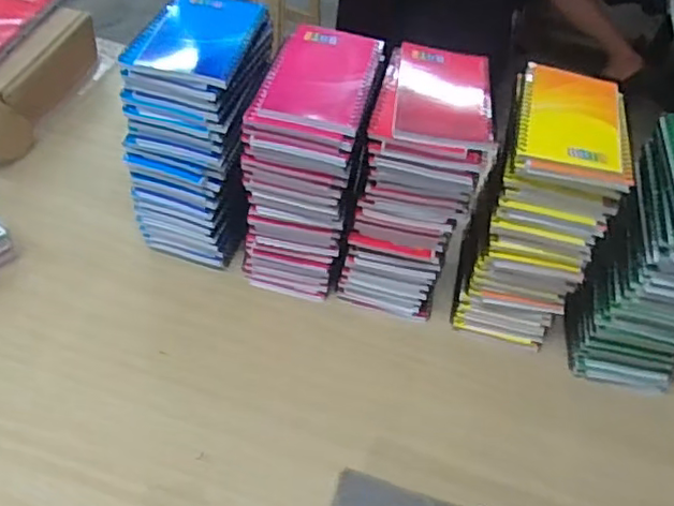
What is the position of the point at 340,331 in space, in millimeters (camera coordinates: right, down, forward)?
(4, 83, 703)

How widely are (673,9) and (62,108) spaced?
2220 millimetres

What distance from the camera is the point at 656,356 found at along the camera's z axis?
0.656 meters

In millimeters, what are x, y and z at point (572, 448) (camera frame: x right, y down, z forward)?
(216, 179, 613)

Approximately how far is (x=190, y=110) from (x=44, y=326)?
25.7cm

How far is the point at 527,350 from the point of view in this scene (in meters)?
0.698

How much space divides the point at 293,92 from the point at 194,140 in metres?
0.114

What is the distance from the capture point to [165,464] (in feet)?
1.883

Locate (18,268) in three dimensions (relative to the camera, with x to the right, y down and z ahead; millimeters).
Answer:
(-336, 16, 708)

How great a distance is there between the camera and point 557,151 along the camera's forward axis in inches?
21.17

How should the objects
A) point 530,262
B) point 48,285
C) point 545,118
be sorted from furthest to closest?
point 48,285 > point 530,262 > point 545,118

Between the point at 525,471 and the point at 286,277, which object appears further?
the point at 286,277

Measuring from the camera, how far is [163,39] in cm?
62.8

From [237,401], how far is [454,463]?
207 mm

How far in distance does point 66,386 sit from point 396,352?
31.9cm

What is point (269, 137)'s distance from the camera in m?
0.559

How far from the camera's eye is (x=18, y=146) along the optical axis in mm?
830

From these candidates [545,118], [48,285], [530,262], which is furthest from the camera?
[48,285]

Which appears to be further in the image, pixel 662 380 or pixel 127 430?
pixel 662 380

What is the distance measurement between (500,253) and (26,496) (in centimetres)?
45.9

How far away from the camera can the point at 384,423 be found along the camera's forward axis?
2.084 feet

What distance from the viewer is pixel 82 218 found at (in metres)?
0.770

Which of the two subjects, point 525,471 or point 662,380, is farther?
point 662,380
